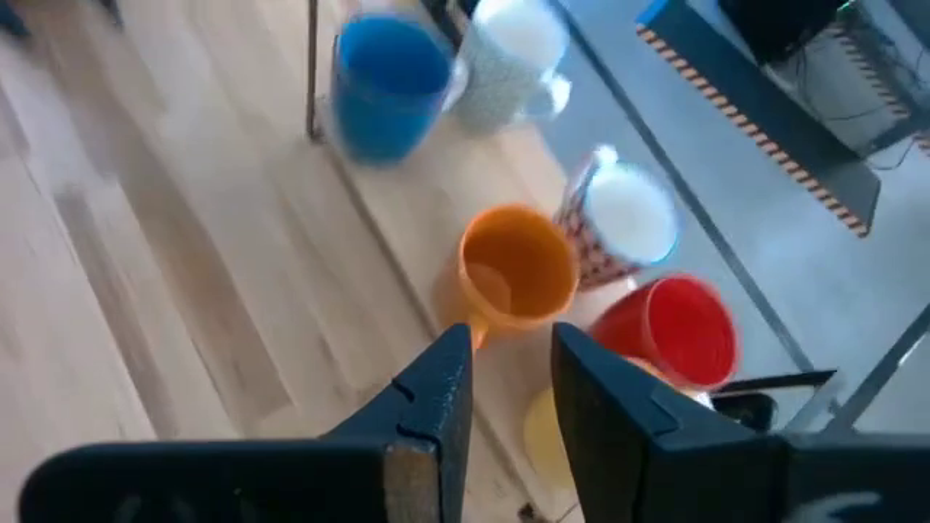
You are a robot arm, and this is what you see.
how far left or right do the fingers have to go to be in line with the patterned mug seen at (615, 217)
0.092 m to the right.
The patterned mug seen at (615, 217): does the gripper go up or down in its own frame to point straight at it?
Down.
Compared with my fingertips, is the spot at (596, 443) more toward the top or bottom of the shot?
Bottom.
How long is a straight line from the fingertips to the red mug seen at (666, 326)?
0.312 m.
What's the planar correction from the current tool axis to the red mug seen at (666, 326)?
0.145 m to the right, then 0.128 m down.
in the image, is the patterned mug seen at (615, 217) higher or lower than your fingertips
Higher.
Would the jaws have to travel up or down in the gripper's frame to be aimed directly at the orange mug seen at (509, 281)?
Down.
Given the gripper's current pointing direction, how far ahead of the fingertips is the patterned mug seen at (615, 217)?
0.239 m.
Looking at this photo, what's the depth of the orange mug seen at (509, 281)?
0.395 m.
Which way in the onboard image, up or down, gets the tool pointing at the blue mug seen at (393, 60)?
Up.
